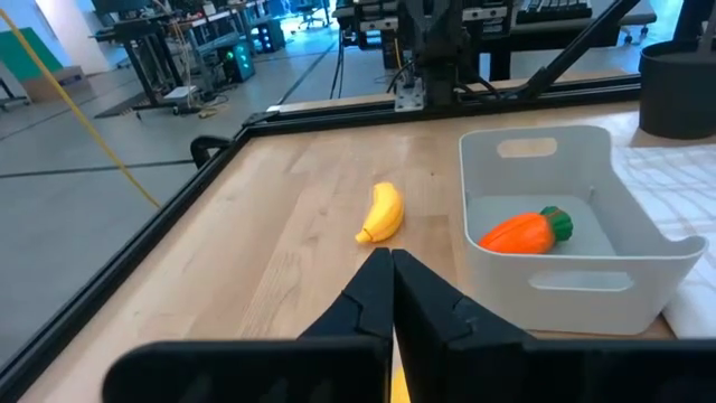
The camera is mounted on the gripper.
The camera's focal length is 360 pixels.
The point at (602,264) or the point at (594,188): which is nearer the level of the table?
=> point at (594,188)
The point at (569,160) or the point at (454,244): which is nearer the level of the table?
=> point at (454,244)
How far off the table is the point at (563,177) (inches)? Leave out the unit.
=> 1.1
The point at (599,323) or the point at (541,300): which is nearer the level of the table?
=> point at (599,323)
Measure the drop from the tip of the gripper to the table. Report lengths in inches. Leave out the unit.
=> 6.6
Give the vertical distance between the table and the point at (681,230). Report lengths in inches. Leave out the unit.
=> 0.9
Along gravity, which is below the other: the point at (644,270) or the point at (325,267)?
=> point at (325,267)
